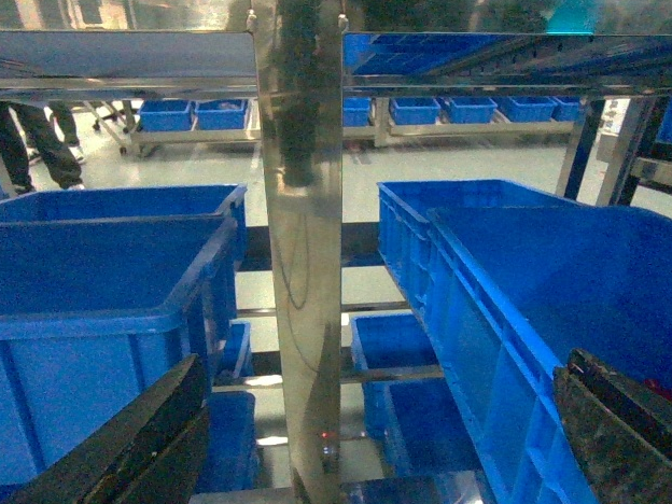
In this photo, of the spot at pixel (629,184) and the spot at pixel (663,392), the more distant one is the spot at pixel (629,184).
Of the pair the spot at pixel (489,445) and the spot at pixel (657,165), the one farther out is the spot at pixel (657,165).
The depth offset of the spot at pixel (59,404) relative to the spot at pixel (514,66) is -7.8cm.
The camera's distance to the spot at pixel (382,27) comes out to 18.5cm.
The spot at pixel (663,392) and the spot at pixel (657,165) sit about 60.1cm from each other.
